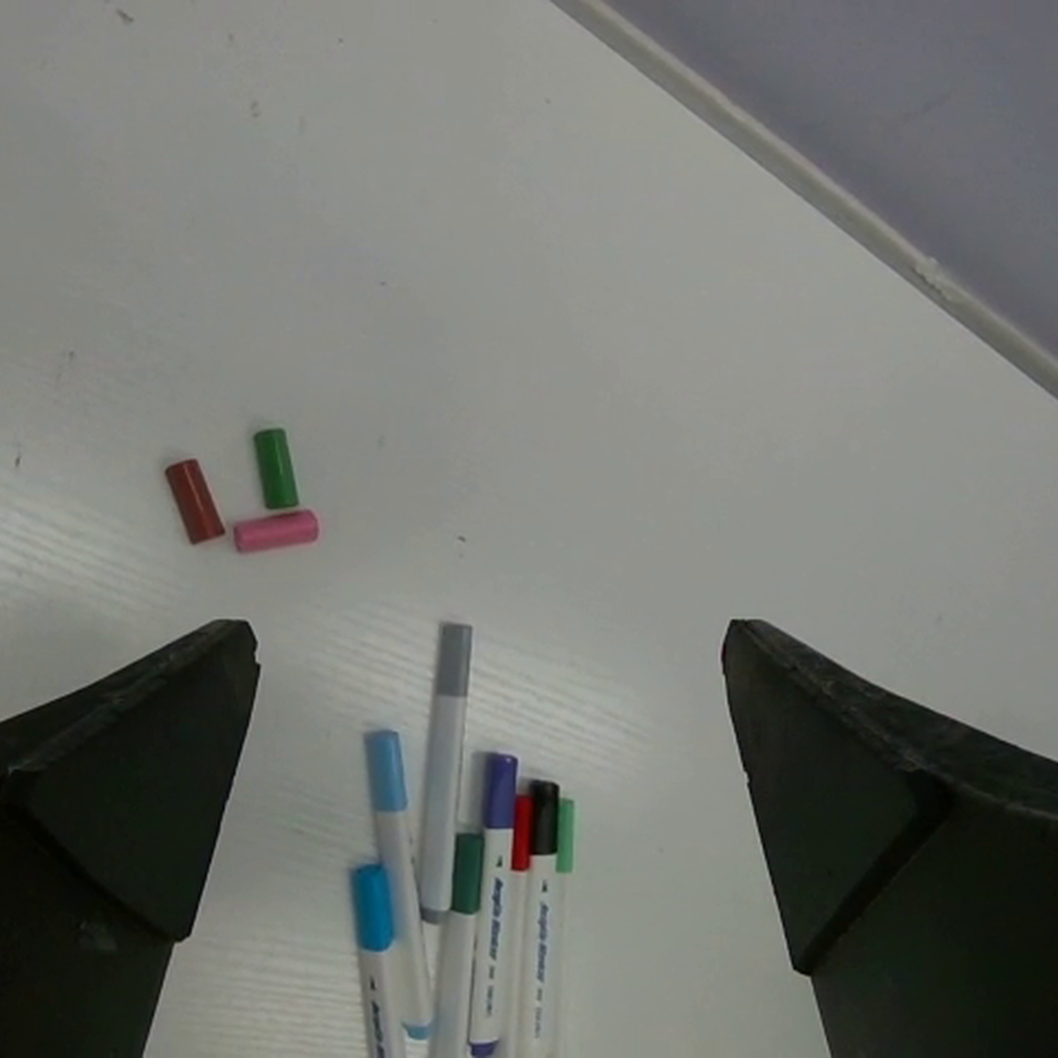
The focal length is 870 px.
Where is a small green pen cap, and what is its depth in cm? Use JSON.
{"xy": [468, 843], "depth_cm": 35.6}
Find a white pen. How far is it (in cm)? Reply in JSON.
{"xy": [455, 640], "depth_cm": 36.2}
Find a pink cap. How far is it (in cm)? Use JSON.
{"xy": [298, 527], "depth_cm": 33.2}
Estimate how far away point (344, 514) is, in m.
0.348
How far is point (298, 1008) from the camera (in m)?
0.324
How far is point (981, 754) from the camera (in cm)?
8.6
